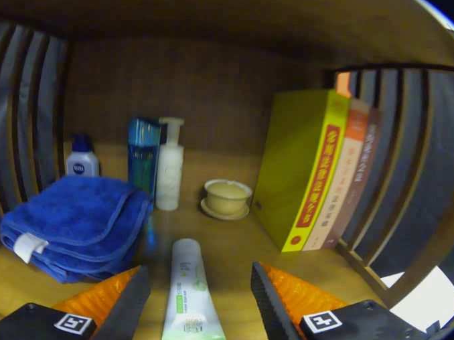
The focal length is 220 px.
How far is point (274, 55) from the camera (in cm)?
36.0
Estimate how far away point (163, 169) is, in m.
0.39
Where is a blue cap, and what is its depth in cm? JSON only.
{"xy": [144, 129], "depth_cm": 33.6}
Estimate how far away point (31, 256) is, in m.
0.20
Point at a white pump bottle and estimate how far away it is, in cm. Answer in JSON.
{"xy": [171, 156], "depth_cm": 38.4}
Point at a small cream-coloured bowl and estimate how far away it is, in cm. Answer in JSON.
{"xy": [227, 197], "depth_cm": 37.5}
